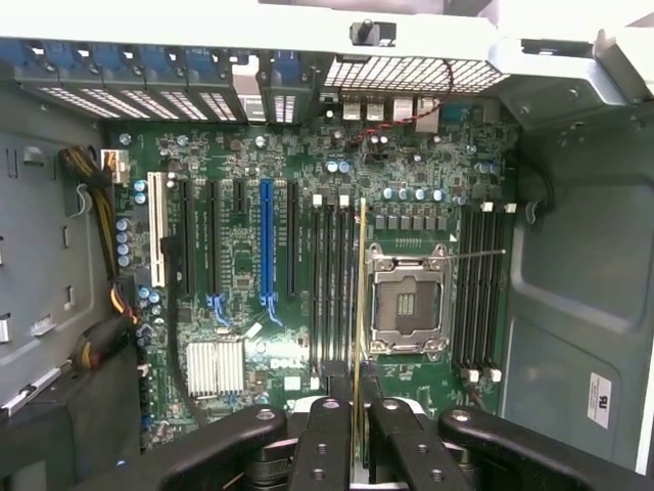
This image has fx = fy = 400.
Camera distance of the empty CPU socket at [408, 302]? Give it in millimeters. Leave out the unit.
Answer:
342
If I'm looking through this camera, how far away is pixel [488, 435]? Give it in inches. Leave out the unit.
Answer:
3.7
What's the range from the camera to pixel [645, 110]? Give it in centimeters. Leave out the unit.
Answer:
20.9
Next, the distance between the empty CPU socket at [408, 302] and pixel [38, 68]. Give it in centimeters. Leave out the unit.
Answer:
28.9
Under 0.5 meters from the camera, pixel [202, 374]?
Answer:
Yes.
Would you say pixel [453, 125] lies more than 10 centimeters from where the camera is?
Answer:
Yes.
